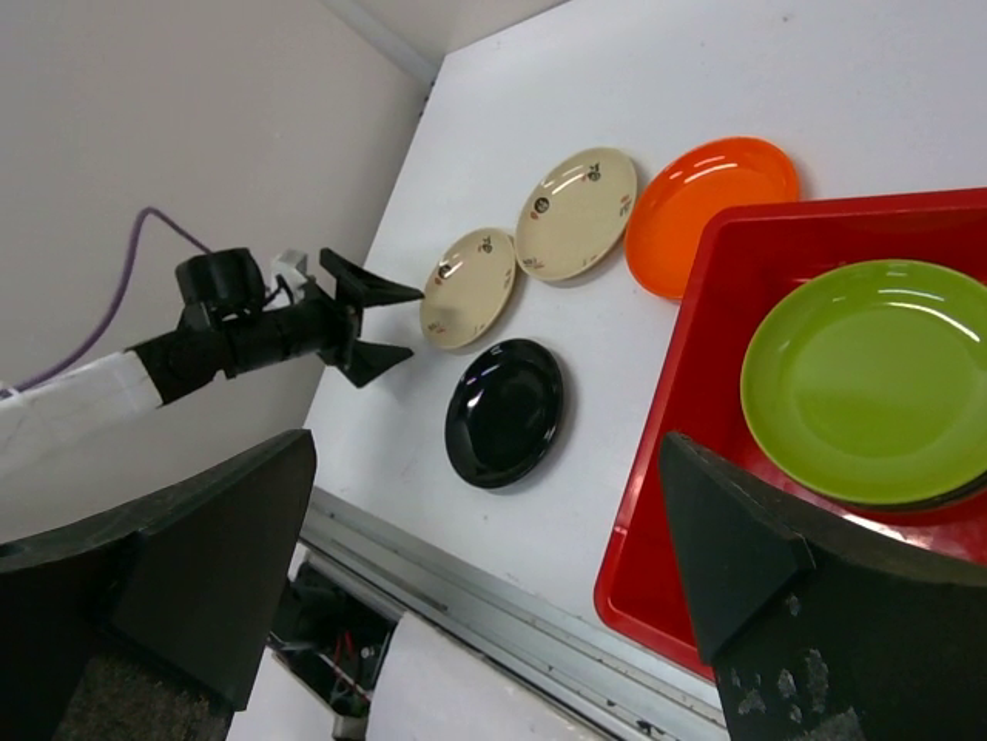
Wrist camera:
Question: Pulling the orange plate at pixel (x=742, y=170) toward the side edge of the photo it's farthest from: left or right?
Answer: left

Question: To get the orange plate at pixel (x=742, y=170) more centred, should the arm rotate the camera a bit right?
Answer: yes

